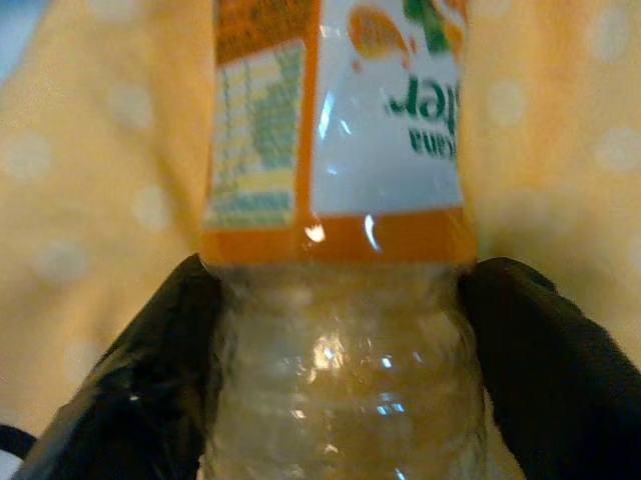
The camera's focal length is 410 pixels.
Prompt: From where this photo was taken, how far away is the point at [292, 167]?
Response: 7 centimeters

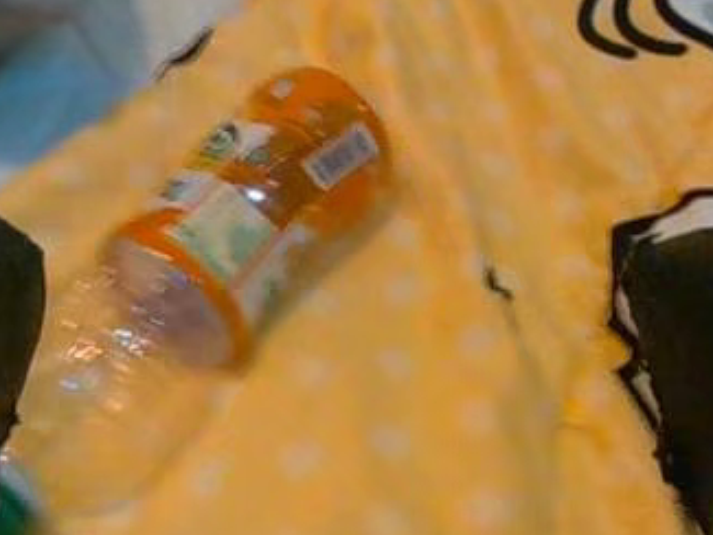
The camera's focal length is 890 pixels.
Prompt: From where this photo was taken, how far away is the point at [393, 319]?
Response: 29 centimeters

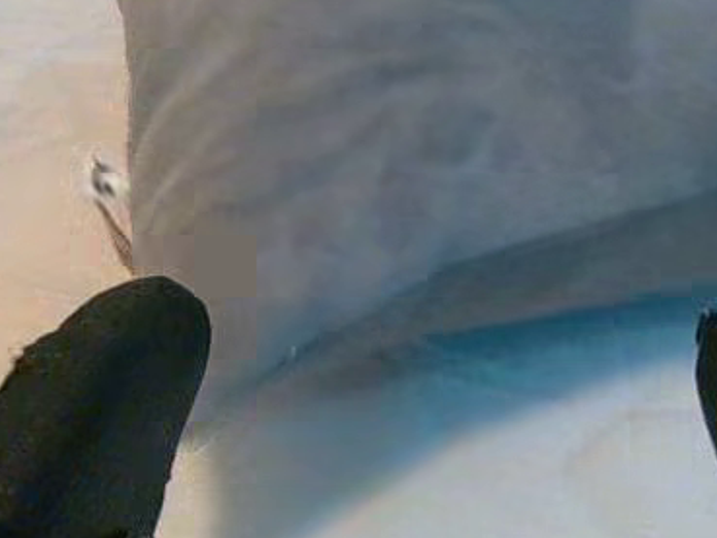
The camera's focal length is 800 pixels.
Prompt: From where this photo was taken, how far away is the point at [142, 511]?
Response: 8 centimeters

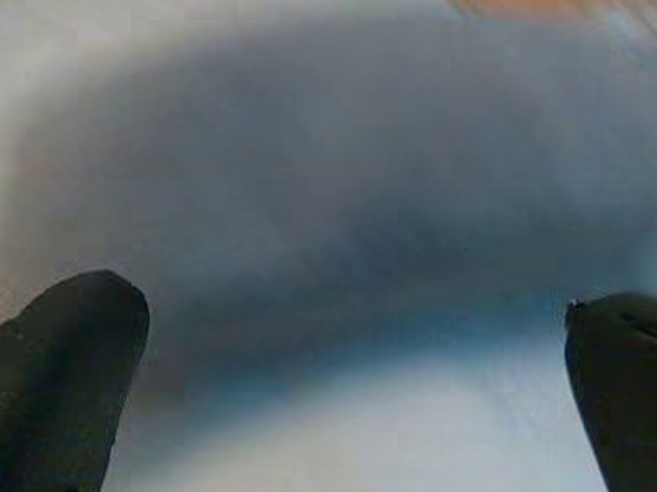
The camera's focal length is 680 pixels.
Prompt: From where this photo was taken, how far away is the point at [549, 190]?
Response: 33 centimeters

